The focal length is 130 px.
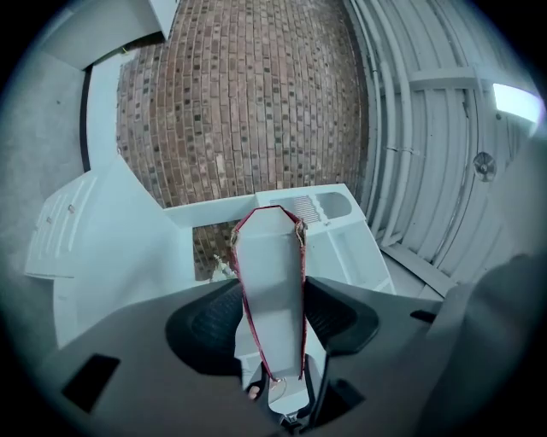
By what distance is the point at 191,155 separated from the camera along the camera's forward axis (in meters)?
0.76

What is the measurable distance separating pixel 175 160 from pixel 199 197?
31.9 centimetres

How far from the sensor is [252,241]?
82 millimetres

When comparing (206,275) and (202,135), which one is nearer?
(202,135)

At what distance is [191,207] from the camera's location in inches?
24.69

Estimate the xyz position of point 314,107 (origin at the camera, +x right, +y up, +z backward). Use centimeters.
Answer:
(35.0, 89.0, -86.2)

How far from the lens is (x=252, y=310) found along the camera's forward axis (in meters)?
0.09

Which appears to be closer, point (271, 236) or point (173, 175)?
point (271, 236)

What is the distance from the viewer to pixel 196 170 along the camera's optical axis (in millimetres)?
814

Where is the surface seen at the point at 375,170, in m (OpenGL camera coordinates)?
(1.121, 0.490, -1.151)

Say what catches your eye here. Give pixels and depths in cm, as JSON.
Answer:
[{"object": "book", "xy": [271, 289], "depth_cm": 8.5}]

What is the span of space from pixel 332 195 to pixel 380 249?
1288 millimetres

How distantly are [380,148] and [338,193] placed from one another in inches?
35.61

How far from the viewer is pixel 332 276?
2.188 ft

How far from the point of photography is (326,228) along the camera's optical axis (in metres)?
0.67

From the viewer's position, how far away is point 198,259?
41.03 inches

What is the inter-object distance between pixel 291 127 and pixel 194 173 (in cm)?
79.8

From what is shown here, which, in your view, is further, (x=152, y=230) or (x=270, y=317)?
(x=152, y=230)
